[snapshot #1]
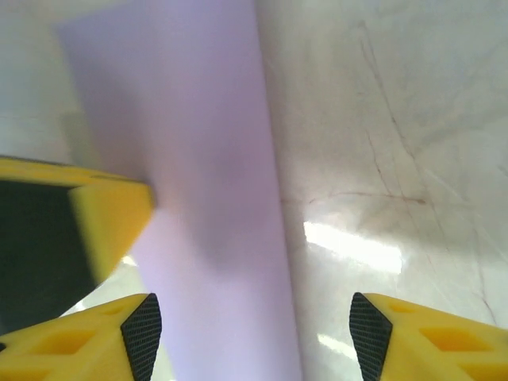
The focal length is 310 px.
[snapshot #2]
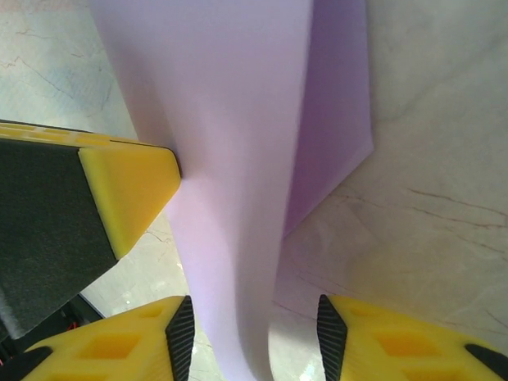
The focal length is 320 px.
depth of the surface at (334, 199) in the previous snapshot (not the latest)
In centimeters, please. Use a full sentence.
The photo places the surface at (334, 199) in the previous snapshot (not the latest) at a depth of 11.1 cm.
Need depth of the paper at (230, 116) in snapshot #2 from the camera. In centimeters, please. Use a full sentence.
The paper at (230, 116) in snapshot #2 lies at roughly 9.6 cm from the camera.
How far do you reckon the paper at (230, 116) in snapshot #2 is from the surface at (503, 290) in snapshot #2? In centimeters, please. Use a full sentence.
A string stretched from the paper at (230, 116) in snapshot #2 to the surface at (503, 290) in snapshot #2 would measure 7.9 cm.
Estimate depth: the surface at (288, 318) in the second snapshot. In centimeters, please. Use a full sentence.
The camera is separated from the surface at (288, 318) in the second snapshot by 11.9 cm.
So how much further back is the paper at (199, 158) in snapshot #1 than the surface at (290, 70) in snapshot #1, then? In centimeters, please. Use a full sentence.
Compared with the surface at (290, 70) in snapshot #1, the paper at (199, 158) in snapshot #1 is farther from the lens by 2.3 cm.
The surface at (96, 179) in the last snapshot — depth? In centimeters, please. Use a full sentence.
Measured from the camera, the surface at (96, 179) in the last snapshot is 8.9 cm away.
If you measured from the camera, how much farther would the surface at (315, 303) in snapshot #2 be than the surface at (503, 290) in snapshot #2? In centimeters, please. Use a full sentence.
Seen from the camera, the surface at (315, 303) in snapshot #2 lies further off than the surface at (503, 290) in snapshot #2 by about 3.9 cm.
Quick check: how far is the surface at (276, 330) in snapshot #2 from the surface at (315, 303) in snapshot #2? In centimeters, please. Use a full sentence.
From the surface at (276, 330) in snapshot #2 to the surface at (315, 303) in snapshot #2 it is 3.0 cm.
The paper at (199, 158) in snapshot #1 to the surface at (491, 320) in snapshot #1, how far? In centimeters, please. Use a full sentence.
The distance of the paper at (199, 158) in snapshot #1 from the surface at (491, 320) in snapshot #1 is about 12.1 cm.
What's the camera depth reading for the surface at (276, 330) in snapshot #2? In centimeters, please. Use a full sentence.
The scene depth at the surface at (276, 330) in snapshot #2 is 12.8 cm.
